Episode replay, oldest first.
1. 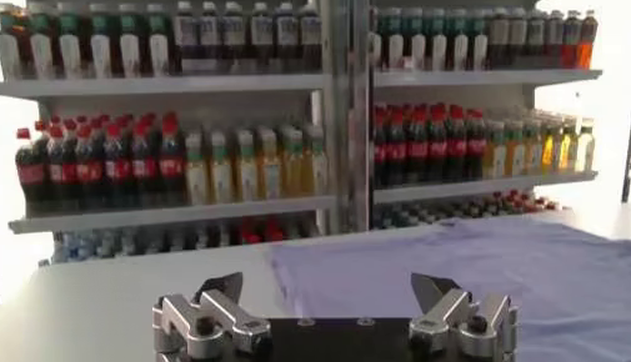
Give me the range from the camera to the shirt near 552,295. The camera is separated from the shirt near 552,295 by 18.2 inches.
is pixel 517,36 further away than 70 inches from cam No.
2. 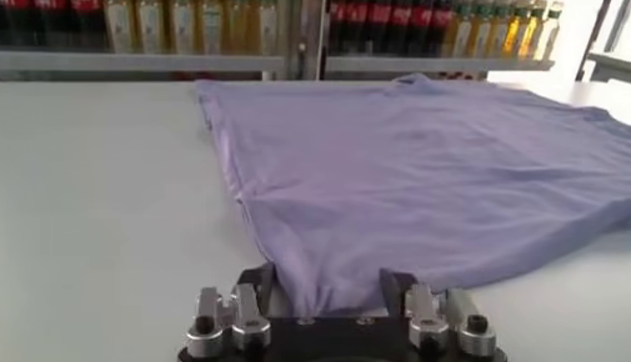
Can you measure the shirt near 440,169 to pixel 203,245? Measured point to point, the shirt near 440,169 and pixel 203,245 are 9.2 inches apart.
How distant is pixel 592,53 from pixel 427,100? The distance of pixel 427,100 from pixel 592,53 is about 40.7 inches.
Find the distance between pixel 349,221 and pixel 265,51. The Euclidean distance from pixel 349,221 to pixel 265,51 measures 35.1 inches.
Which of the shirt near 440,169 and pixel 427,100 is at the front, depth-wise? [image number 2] In the comparison between the shirt near 440,169 and pixel 427,100, the closer to the camera is the shirt near 440,169.
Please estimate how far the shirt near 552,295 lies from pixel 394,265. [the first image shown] From the shirt near 552,295 to pixel 394,265 it is 7.0 inches.
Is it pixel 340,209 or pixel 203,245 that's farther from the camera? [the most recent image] Of pixel 340,209 and pixel 203,245, the one sitting further away is pixel 340,209.
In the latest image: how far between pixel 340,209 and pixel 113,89 Pixel 340,209 and pixel 113,89 are 14.3 inches apart.
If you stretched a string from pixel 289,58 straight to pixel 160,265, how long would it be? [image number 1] A string stretched from pixel 289,58 to pixel 160,265 would measure 18.7 inches.
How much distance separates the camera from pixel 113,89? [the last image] The distance from the camera to pixel 113,89 is 19.8 inches.
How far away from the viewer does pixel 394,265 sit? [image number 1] The estimated depth of pixel 394,265 from the camera is 20.8 inches.
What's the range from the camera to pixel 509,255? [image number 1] The range from the camera to pixel 509,255 is 21.7 inches.
